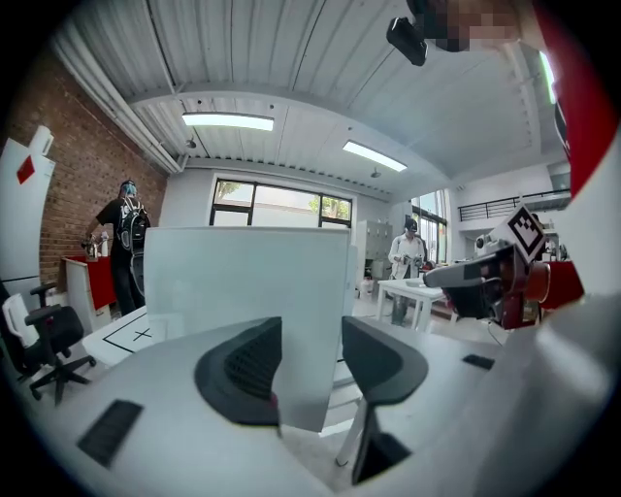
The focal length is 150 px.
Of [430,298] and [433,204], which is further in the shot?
[433,204]

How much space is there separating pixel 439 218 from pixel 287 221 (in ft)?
21.63

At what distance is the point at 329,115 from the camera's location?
1.38 meters

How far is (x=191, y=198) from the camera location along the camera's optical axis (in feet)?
7.91

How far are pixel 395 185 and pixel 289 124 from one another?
9.876 ft

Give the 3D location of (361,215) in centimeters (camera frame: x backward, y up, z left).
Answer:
(-372.9, 87.6, -131.1)

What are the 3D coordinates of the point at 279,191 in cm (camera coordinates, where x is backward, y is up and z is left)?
(-329.7, 133.2, 75.7)

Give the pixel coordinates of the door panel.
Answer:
(242,282)

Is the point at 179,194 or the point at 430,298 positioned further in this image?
the point at 179,194

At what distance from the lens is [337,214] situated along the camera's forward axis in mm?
3727

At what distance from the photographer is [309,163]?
9.222 ft

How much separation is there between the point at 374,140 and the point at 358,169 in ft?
3.08

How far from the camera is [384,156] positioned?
1840 mm

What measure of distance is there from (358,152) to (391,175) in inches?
63.32

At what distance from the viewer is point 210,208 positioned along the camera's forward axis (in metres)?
2.61

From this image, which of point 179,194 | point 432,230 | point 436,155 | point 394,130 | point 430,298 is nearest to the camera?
point 430,298

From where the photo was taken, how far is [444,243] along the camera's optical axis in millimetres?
5498

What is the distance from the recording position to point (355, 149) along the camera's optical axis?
176.8 cm
